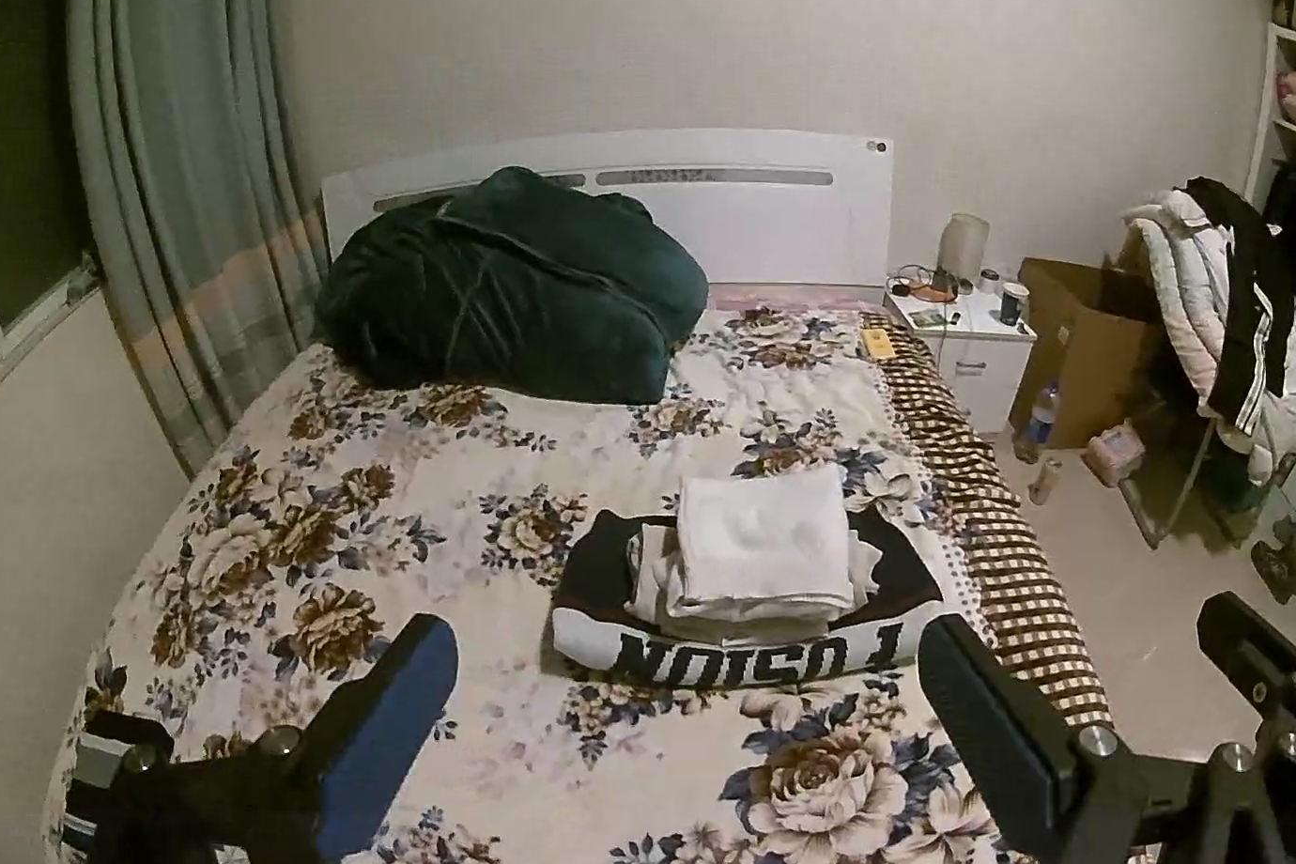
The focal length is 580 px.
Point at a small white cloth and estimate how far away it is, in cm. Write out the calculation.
Pixel: (761, 544)
Edge pixels: (680, 548), (848, 541)
Apparent span = sqrt((848 - 680)**2 + (548 - 541)**2) = 168 px
Real span ~ 21.1 cm
Depth = focal length * real span / apparent span = 580 * 21.1 / 168 = 72.8 cm
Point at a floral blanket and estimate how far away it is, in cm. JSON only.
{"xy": [620, 857], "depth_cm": 51.8}
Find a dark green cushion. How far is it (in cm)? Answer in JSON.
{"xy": [541, 289], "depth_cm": 118.8}
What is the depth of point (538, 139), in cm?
145.5
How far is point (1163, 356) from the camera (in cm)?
146.1
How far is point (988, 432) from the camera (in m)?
1.771
